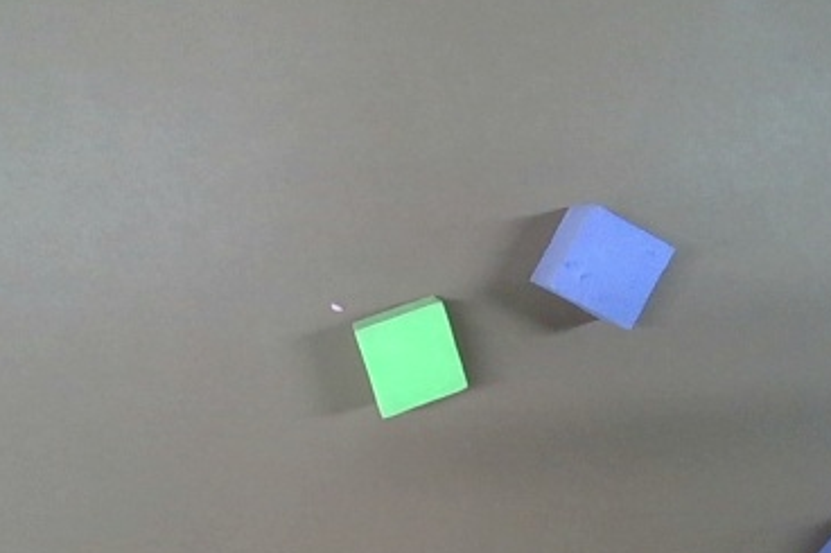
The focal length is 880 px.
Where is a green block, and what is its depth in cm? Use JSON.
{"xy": [409, 357], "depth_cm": 56.3}
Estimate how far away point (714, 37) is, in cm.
59.8
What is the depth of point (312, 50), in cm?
60.1
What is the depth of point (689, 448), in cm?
62.8
